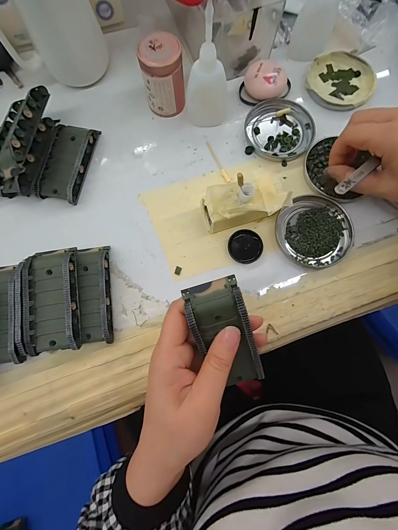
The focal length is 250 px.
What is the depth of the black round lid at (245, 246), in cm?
26.8
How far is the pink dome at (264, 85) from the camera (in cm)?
30.4
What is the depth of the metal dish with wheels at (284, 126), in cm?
29.9
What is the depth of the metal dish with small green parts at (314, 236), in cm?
27.0
